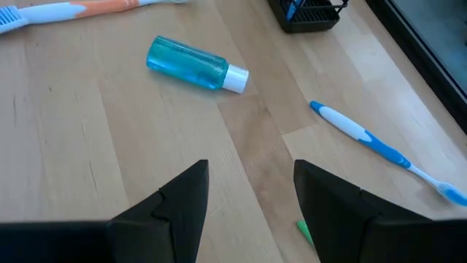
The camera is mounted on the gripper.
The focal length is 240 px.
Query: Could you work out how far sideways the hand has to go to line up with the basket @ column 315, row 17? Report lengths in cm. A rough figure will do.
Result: Right by 9 cm.
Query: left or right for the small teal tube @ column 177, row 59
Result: Left.
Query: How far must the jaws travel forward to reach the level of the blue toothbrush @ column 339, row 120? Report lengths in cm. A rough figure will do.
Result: 13 cm.
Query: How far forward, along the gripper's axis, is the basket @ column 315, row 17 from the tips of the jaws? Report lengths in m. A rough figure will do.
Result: 0.22 m.
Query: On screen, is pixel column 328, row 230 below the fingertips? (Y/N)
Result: Y.
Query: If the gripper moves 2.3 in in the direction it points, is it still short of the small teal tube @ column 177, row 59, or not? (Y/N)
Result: Y.
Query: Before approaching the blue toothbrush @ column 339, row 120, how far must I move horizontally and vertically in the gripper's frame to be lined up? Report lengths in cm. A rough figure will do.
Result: Right by 10 cm, down by 2 cm.
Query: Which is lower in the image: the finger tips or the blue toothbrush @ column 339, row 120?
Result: The finger tips.
